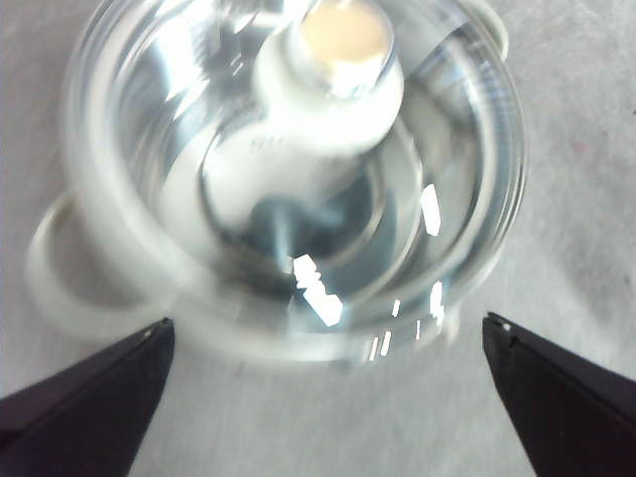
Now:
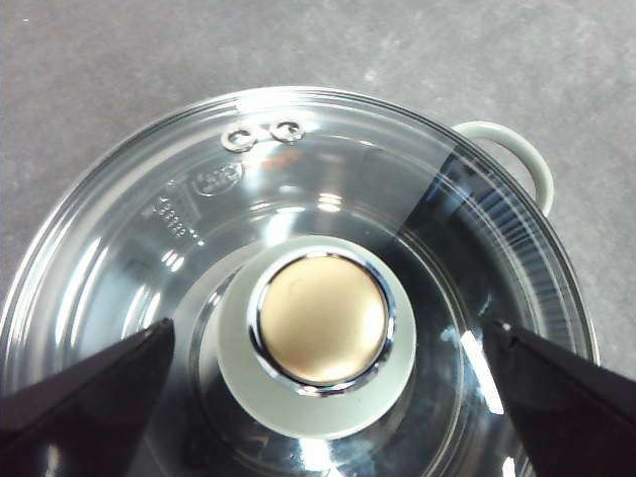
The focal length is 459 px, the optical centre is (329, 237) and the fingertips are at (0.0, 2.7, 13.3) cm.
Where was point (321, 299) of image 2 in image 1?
[345, 20]
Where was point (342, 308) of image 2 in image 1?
[359, 25]
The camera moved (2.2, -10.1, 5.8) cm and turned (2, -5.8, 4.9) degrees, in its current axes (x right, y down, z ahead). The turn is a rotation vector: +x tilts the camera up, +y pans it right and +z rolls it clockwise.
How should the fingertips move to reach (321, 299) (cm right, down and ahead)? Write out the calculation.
In image 1: (345, 20)
Lens distortion: small
Corrected for the turn = (345, 20) rotated by (-2, 5.8, -4.9) degrees = (373, 35)
Shift in y = 35 - 299 = -264 px
Pixels from centre = 35 - 237 = -202 px
Depth = (focal length * move down - pixels from centre * move ahead) / shift = (459 * (-10.1) - (-202) * 5.8) / (-264) = (-4635.9 - (-1171.6)) / (-264) = -3464.3 / (-264) = 13.1 cm
Right of the camera = (x - centre x) * depth / focal length = (321 - 329) * 13.1 / 459 = -0.2 cm
Down from the camera = (y - centre y) * depth / focal length = (299 - 237) * 13.1 / 459 = 1.8 cm
Offset = (right, down, depth) - fingertips = (-0.2, 1.8, 13.1) - (0.0, 2.7, 13.3) = (-0.2, -0.9, -0.2) cm
Would closing now pinch that exact spot? yes
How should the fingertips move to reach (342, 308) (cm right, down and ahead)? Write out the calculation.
In image 1: (359, 25)
Lens distortion: small
Corrected for the turn = (359, 25) rotated by (-2, 5.8, -4.9) degrees = (388, 38)
Shift in y = 38 - 308 = -270 px
Pixels from centre = 38 - 237 = -199 px
Depth = (focal length * move down - pixels from centre * move ahead) / shift = (459 * (-10.1) - (-199) * 5.8) / (-270) = (-4635.9 - (-1154.2)) / (-270) = -3481.7 / (-270) = 12.9 cm
Right of the camera = (x - centre x) * depth / focal length = (342 - 329) * 12.9 / 459 = 0.4 cm
Down from the camera = (y - centre y) * depth / focal length = (308 - 237) * 12.9 / 459 = 2.0 cm
Offset = (right, down, depth) - fingertips = (0.4, 2.0, 12.9) - (0.0, 2.7, 13.3) = (0.4, -0.7, -0.4) cm
Would closing now pinch that exact spot? yes
